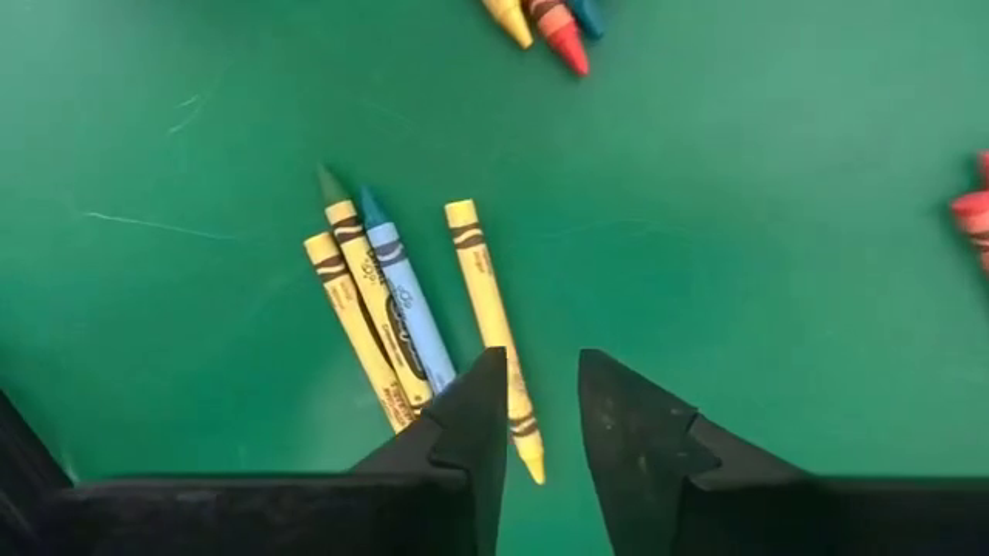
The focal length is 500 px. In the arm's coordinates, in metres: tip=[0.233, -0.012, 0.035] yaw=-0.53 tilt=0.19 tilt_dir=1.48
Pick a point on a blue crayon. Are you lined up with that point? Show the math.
Blue crayon: at (382, 232)
Spot straight below the gripper: (544, 318)
Error right in the picture ≈ -0.047 m
Error up in the picture ≈ 0.027 m
Picture right, in the arm's axes = (cos(yaw), sin(yaw)) = (cos(-0.53), sin(-0.53)) = (0.863, -0.506)
Picture up, in the arm's axes = (-sin(yaw), cos(yaw)) = (0.506, 0.863)
Move = error right × picture right + error up × picture up = -0.047 × (0.863, -0.506) + 0.027 × (0.506, 0.863) = (-0.027, 0.047) m
Target = tip + move = (0.233, -0.012) + (-0.027, 0.047) = (0.206, 0.035) m
Length of the move = √((-0.027)² + 0.047²) = 0.054 m
Lined up (within 0.02 m)? 0.054 ≥ 0.02, so no
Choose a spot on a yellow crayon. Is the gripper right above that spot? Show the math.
Yellow crayon: at (461, 213)
Spot straight below the gripper: (544, 318)
Error right in the picture ≈ -0.024 m
Error up in the picture ≈ 0.032 m
Picture right, in the arm's axes = (cos(yaw), sin(yaw)) = (cos(-0.53), sin(-0.53)) = (0.863, -0.506)
Picture up, in the arm's axes = (-sin(yaw), cos(yaw)) = (0.506, 0.863)
Move = error right × picture right + error up × picture up = -0.024 × (0.863, -0.506) + 0.032 × (0.506, 0.863) = (-0.005, 0.040) m
Target = tip + move = (0.233, -0.012) + (-0.005, 0.040) = (0.228, 0.028) m
Length of the move = √((-0.005)² + 0.040²) = 0.040 m
Lined up (within 0.02 m)? 0.040 ≥ 0.02, so no
